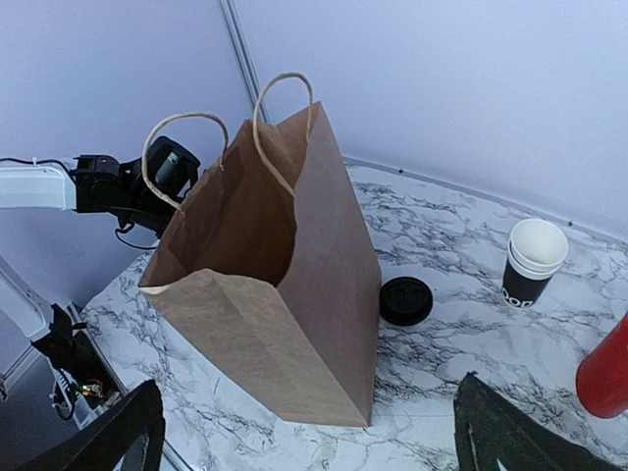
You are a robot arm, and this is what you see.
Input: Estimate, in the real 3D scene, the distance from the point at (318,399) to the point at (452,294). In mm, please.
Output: 297 mm
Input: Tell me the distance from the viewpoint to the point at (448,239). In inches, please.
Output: 23.0 in
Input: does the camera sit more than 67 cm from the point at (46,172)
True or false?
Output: false
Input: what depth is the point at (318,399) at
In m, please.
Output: 0.318 m
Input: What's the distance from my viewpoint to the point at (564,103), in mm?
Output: 430 mm
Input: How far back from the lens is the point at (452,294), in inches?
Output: 19.8 in
